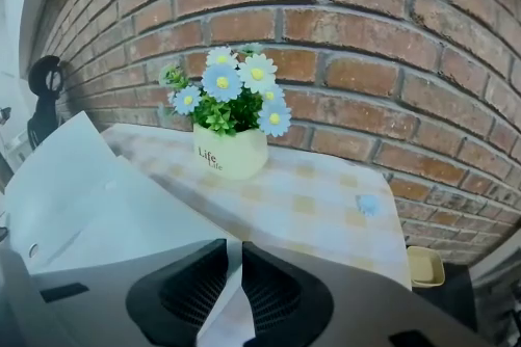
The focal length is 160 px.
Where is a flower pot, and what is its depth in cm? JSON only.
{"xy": [236, 157], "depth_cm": 22.2}
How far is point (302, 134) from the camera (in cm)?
26.9
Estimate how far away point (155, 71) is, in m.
0.303
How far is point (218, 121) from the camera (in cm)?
16.8
